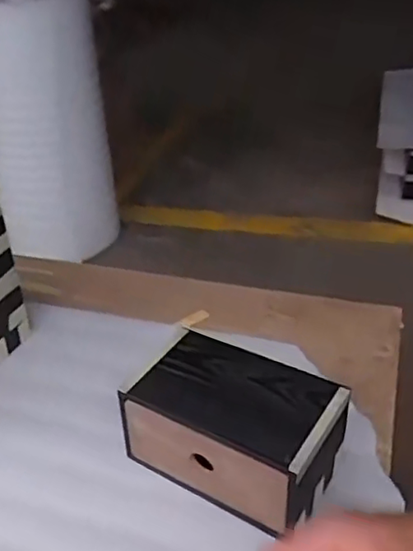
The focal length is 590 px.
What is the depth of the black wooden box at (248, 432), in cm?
66.3
